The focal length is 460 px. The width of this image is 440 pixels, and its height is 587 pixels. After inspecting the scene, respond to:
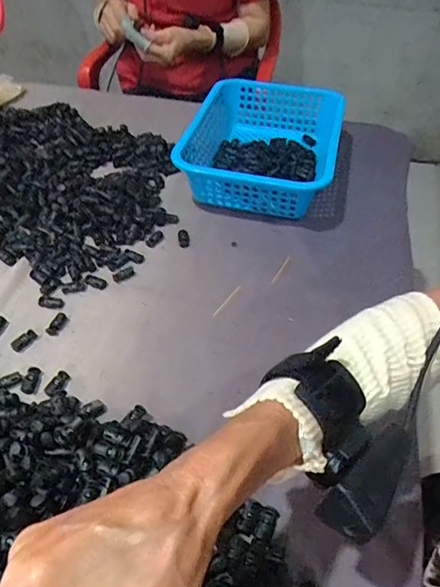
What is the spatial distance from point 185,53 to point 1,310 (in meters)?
0.674

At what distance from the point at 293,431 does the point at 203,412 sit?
0.767ft

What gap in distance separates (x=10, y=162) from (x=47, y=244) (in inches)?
6.99

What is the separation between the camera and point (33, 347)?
50.1 centimetres

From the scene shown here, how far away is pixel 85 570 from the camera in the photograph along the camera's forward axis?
16.8cm

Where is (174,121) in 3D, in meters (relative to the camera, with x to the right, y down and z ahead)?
(-0.090, -0.340, 0.903)

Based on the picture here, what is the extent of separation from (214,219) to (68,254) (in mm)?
210

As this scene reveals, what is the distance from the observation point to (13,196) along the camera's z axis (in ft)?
2.128

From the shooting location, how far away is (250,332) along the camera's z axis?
0.522 meters

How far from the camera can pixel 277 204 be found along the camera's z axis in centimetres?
64.0

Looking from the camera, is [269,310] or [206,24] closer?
[269,310]

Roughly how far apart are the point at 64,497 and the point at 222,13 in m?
1.089

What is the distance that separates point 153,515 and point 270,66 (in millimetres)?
1149

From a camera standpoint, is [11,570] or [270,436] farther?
[270,436]

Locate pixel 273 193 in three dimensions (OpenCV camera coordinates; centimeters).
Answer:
(7.4, -13.7, 62.6)

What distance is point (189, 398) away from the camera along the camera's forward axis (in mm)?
466

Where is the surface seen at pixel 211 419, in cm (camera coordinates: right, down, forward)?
(-0.8, 12.4, 45.1)

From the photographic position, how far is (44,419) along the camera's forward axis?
41.8 cm

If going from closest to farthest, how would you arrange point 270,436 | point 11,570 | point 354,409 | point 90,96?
1. point 11,570
2. point 270,436
3. point 354,409
4. point 90,96

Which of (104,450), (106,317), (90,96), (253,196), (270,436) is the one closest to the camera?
(270,436)

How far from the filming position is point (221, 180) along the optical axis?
0.633 meters

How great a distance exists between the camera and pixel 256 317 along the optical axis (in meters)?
0.534

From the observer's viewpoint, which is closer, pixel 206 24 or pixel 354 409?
pixel 354 409
